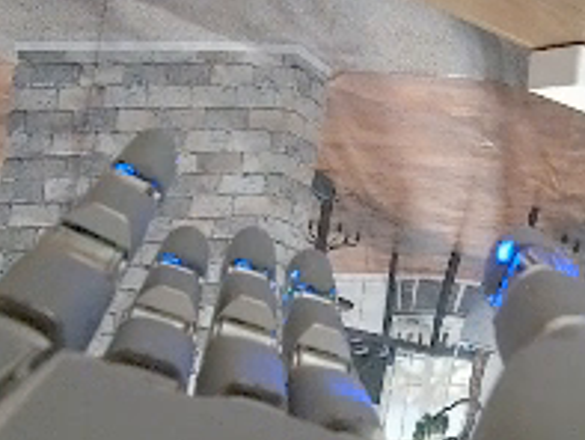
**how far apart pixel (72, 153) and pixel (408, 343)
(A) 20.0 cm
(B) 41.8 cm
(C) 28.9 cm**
B

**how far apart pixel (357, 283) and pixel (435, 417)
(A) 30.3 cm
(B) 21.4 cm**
B

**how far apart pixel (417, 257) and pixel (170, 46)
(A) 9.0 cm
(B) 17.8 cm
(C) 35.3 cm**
C

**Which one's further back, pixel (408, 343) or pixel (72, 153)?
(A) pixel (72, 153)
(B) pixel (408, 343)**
B

